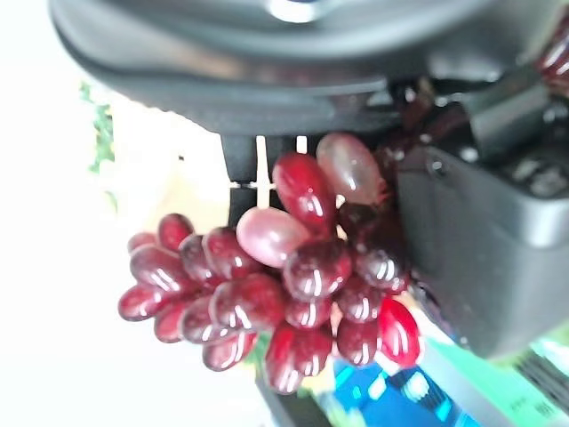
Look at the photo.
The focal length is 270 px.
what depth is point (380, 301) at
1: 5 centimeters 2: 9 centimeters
2: 9 centimeters
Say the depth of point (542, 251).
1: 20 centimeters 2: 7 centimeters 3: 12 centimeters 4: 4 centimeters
4: 4 centimeters
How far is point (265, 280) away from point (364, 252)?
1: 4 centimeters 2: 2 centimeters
1: 4 centimeters
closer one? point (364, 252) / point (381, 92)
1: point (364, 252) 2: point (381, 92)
2: point (381, 92)
